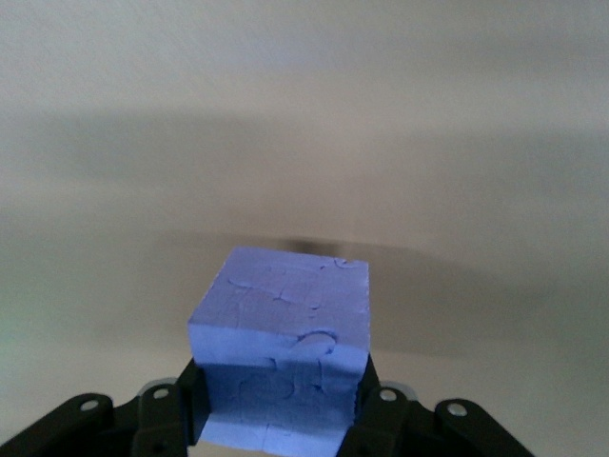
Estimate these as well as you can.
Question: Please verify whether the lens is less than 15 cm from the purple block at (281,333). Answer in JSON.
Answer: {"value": true}

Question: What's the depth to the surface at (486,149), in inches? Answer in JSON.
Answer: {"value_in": 6.9}

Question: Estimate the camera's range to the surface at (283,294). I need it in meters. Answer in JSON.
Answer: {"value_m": 0.137}

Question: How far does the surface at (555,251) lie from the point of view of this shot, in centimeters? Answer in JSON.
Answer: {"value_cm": 19.4}

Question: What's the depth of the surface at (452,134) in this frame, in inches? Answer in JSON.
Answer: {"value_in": 6.8}

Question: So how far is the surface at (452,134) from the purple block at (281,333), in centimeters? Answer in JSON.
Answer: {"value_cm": 12.2}

